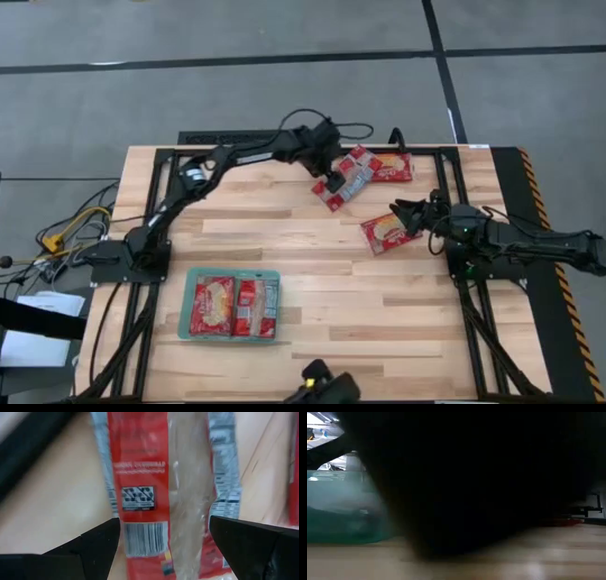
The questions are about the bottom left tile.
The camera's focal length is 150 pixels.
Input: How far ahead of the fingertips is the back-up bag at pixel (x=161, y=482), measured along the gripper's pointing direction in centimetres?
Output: 3.2 centimetres
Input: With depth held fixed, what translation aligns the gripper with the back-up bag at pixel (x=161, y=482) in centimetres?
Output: left: 0.1 centimetres, up: 2.3 centimetres
